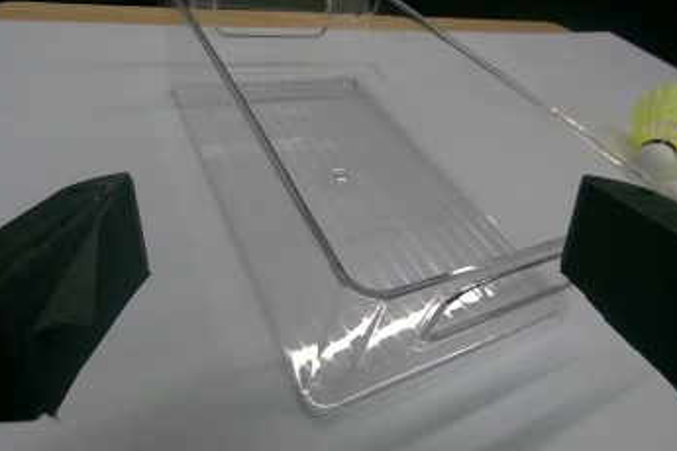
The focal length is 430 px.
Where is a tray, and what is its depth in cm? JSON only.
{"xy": [358, 130], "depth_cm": 30.6}
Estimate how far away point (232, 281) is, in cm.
18.9
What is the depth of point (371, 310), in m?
0.114
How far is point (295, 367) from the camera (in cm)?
16.6
